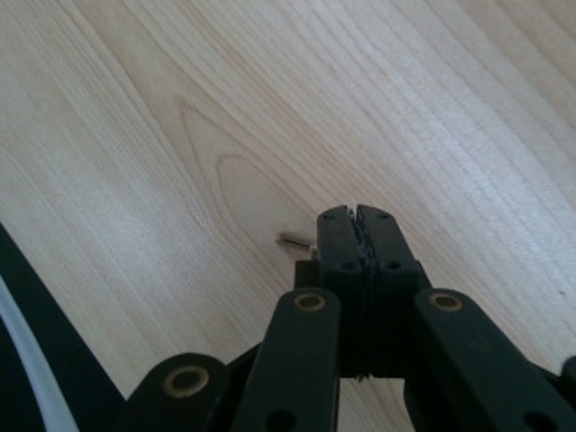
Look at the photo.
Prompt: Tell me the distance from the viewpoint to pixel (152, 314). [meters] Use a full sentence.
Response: In this image, the depth of pixel (152, 314) is roughly 0.171 meters.

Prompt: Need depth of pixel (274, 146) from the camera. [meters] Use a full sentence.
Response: The camera is separated from pixel (274, 146) by 0.160 meters.

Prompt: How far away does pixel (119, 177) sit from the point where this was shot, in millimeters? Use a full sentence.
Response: The camera is separated from pixel (119, 177) by 174 millimeters.

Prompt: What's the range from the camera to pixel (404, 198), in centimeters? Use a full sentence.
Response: Pixel (404, 198) has a depth from the camera of 14.9 centimeters.

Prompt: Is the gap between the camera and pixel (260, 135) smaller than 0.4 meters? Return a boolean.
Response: True

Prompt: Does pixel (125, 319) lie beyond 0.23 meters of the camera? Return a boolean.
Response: False

